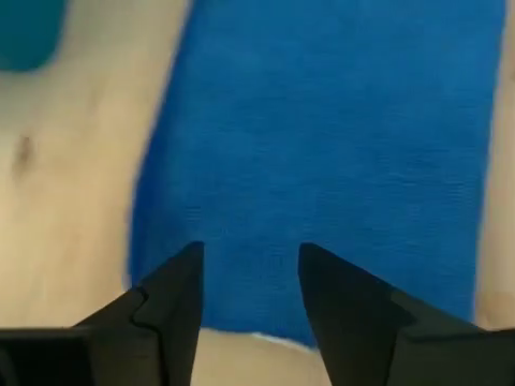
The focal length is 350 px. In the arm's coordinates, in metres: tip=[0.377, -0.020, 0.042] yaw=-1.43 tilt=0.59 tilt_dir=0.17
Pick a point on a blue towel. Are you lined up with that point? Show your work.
Blue towel: pixel (321, 138)
Going straight down, the gripper lands at: (247, 263)
Gap right in the picture ≈ 0.033 m
Gap up in the picture ≈ 0.053 m
Picture right, in the arm's axes = (cos(yaw), sin(yaw)) = (cos(-1.43), sin(-1.43)) = (0.140, -0.990)
Picture up, in the arm's axes = (-sin(yaw), cos(yaw)) = (0.990, 0.140)
Move = gap right × picture right + gap up × picture up = 0.033 × (0.140, -0.990) + 0.053 × (0.990, 0.140) = (0.057, -0.025) m
Goal = tip + move = (0.377, -0.020) + (0.057, -0.025) = (0.434, -0.045) m
Length of the move = √(0.057² + (-0.025)²) = 0.062 m
Lined up (within 0.02 m)? 0.062 ≥ 0.02, so no
